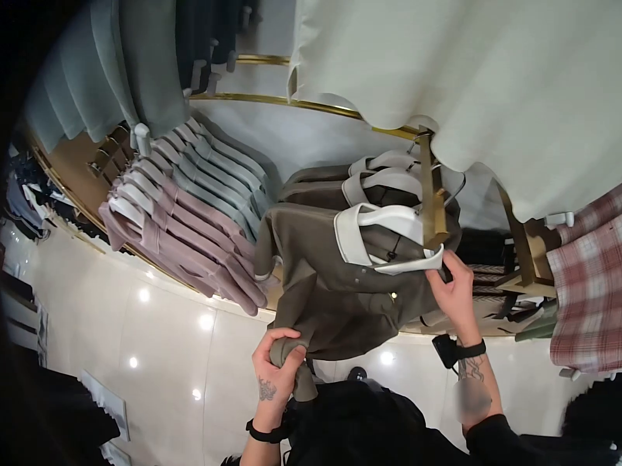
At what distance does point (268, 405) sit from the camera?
0.929 ft

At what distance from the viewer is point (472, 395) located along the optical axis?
0.891 feet

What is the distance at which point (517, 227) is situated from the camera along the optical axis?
33.3 centimetres

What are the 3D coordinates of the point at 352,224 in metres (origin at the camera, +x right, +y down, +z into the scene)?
(0.062, -0.012, 0.356)

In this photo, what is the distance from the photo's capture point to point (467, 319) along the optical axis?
1.026 ft

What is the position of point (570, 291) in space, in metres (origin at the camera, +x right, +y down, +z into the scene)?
(0.412, 0.096, 0.201)

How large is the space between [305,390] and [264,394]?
0.063 meters

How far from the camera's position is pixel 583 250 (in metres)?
0.181

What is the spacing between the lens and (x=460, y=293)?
1.045 feet

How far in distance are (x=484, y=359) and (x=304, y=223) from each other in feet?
1.323

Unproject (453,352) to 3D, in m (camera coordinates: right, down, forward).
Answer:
(0.253, 0.225, 0.340)

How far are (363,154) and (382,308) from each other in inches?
15.19

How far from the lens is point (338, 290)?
0.592 metres

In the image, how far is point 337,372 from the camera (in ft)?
4.183

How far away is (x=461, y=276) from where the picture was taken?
1.048 ft
